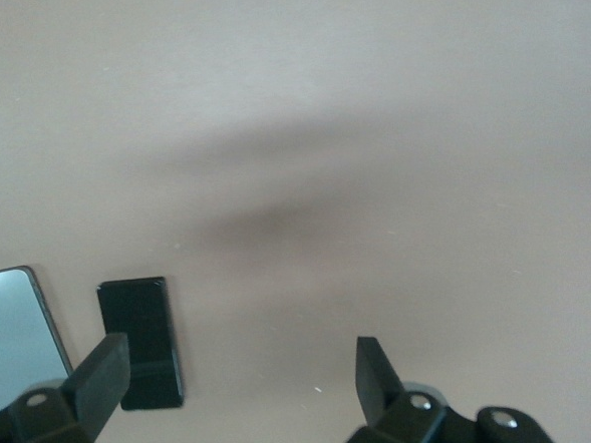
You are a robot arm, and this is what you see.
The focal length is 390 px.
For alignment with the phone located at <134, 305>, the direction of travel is left.
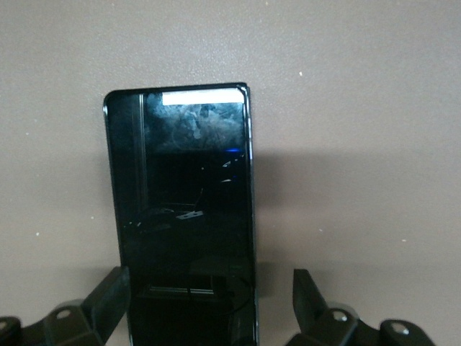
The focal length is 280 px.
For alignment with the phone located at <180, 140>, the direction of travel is left.
